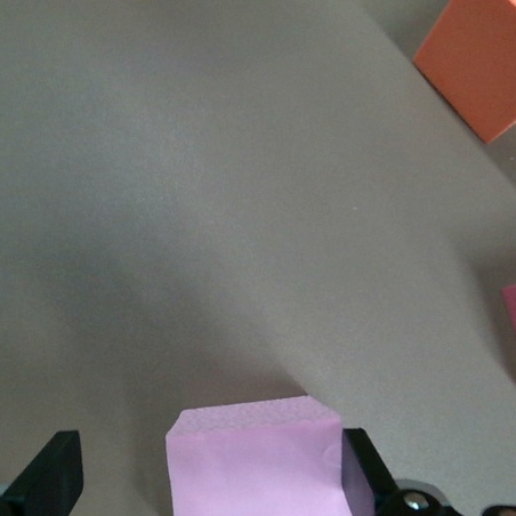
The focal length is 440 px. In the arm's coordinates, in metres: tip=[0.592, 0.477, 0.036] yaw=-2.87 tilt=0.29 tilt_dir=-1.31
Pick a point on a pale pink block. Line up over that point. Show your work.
Pale pink block: pixel (255, 467)
Spot straight below the gripper: (212, 436)
Offset right in the picture ≈ 0.015 m
Offset up in the picture ≈ -0.006 m
Picture right, in the arm's axes = (cos(yaw), sin(yaw)) = (cos(-2.87), sin(-2.87)) = (-0.963, -0.268)
Picture up, in the arm's axes = (-sin(yaw), cos(yaw)) = (0.268, -0.963)
Move = offset right × picture right + offset up × picture up = 0.015 × (-0.963, -0.268) + (-0.006) × (0.268, -0.963) = (-0.016, 0.002) m
Target = tip + move = (0.592, 0.477) + (-0.016, 0.002) = (0.576, 0.479) m
Distance to move = √((-0.016)² + 0.002²) = 0.016 m
Lined up already (within 0.02 m)? 0.016 < 0.02, so yes
